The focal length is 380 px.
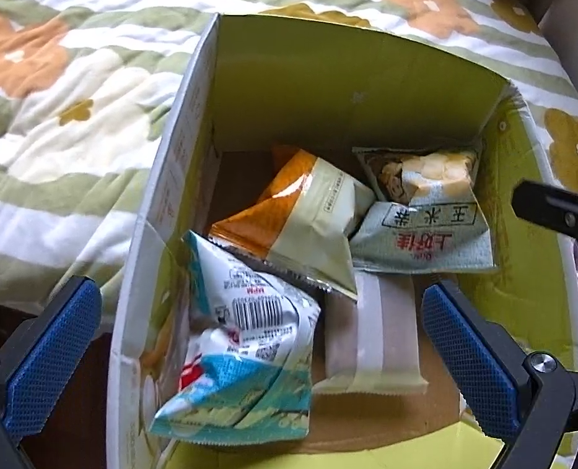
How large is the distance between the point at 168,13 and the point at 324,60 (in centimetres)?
53.6

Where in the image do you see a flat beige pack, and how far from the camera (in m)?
[375,339], 0.249 m

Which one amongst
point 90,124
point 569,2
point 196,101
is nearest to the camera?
point 196,101

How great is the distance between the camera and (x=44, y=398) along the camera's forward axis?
0.073 metres

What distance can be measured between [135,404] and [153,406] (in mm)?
28

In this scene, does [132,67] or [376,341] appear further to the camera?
[132,67]

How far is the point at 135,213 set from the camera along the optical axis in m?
0.450

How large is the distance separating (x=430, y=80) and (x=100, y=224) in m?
0.400

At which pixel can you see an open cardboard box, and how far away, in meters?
[344,91], 0.286 meters

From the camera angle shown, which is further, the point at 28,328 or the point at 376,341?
the point at 376,341

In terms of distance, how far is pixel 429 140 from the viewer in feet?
1.047

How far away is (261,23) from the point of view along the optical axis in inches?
9.02

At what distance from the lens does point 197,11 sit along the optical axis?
0.641 metres

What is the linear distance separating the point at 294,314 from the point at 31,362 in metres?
0.151

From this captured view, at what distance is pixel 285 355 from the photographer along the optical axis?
193 mm

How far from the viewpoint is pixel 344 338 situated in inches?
9.76

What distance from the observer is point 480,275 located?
0.290 metres

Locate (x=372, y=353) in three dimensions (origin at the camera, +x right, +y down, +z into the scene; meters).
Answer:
(0.056, 0.081, 0.243)

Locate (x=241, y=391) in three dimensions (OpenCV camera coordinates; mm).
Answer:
(-22, 80, 180)
